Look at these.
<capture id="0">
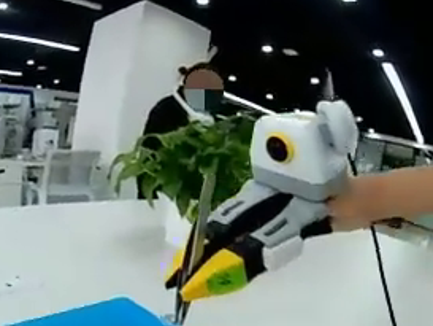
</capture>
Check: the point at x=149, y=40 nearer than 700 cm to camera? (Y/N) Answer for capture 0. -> Y
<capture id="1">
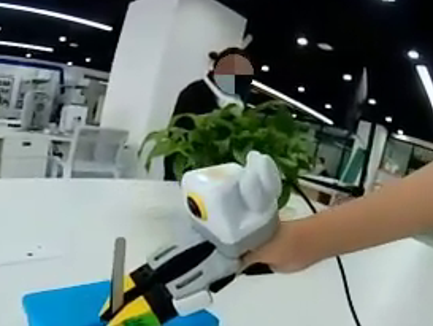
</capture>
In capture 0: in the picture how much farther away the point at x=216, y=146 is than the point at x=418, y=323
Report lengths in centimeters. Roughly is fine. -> 26
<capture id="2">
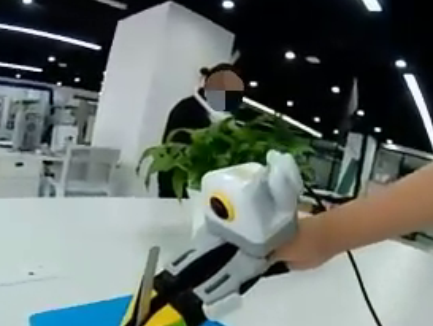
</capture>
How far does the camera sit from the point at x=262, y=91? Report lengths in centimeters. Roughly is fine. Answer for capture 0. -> 566
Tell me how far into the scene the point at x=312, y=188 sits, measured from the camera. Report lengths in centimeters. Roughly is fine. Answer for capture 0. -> 26
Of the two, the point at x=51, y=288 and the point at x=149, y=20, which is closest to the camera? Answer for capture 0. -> point at x=51, y=288
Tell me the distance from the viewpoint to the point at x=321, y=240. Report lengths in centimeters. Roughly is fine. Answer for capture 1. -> 30
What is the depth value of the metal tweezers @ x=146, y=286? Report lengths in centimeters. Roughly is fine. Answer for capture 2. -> 26
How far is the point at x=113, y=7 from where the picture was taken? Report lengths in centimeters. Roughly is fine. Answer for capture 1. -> 443
